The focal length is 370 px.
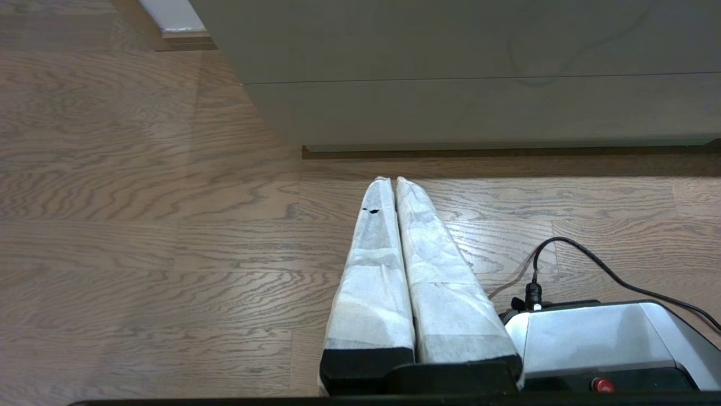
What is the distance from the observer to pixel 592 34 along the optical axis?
1.646 feet

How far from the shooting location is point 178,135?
992mm

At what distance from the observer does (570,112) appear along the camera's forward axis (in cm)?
71.2

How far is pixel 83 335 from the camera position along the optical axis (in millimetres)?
862

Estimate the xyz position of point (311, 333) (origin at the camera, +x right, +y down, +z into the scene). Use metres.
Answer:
(-0.118, 0.286, 0.846)

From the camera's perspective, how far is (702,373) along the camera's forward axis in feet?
1.859

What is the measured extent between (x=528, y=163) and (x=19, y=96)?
142.1 cm

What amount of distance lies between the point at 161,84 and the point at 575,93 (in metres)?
1.038

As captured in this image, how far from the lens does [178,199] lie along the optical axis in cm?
94.3

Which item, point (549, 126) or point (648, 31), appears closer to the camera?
point (648, 31)

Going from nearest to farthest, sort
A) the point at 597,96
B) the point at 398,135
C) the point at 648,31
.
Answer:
the point at 648,31 < the point at 597,96 < the point at 398,135

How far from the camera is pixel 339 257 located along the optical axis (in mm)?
873

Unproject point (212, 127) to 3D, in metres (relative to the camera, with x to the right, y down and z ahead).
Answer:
(-0.406, -0.222, 0.995)

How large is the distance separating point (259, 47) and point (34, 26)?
107.5 cm

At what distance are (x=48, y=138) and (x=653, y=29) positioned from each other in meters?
1.359

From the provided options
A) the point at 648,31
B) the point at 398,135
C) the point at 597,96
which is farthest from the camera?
the point at 398,135

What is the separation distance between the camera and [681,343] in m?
0.579

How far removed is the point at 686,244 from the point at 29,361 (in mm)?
1563

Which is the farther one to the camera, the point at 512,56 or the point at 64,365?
the point at 64,365

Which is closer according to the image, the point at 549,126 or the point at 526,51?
the point at 526,51

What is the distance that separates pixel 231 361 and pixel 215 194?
1.337 feet

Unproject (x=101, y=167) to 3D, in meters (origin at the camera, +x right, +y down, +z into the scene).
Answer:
(-0.698, -0.110, 0.974)

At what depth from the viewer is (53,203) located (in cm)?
95.2
